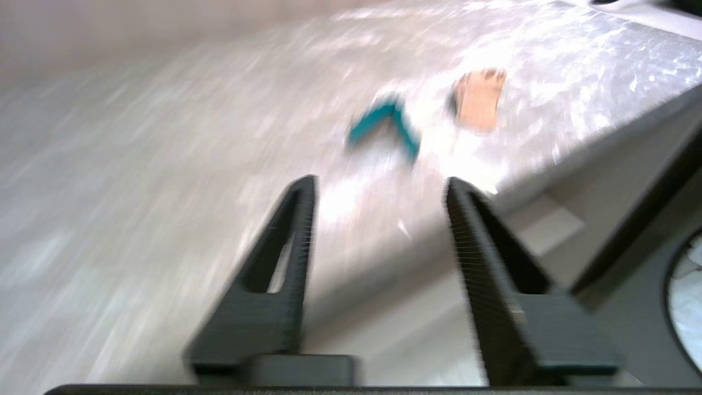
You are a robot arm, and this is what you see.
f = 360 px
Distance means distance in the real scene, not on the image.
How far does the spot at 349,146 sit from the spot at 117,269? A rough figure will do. 22 cm
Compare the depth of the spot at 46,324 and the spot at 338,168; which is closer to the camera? the spot at 46,324
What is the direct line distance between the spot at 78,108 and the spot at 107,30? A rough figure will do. 14 cm
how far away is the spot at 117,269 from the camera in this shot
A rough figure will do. 25 cm
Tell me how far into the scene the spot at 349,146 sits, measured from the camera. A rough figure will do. 35 cm
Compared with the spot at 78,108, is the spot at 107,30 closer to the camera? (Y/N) N
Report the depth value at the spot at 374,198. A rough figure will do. 30 cm
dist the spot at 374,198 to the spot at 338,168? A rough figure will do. 5 cm
